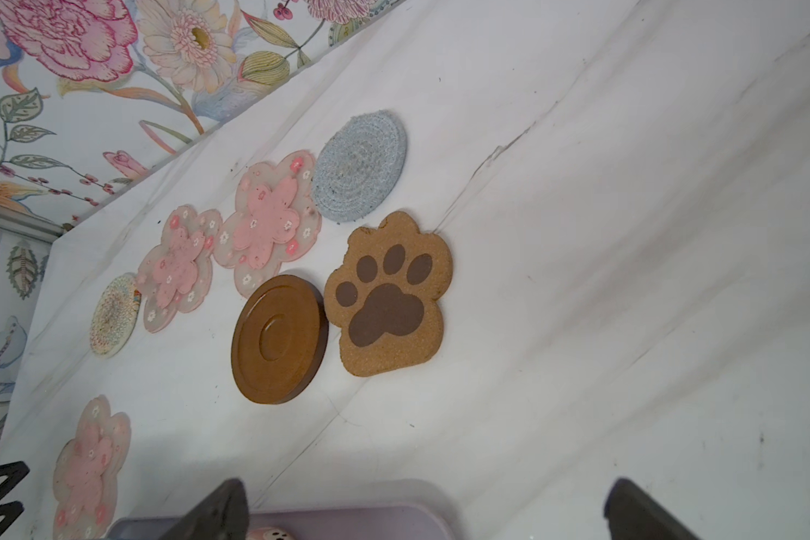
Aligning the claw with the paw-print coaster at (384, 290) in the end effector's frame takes 1.1in left and 1.6in down.
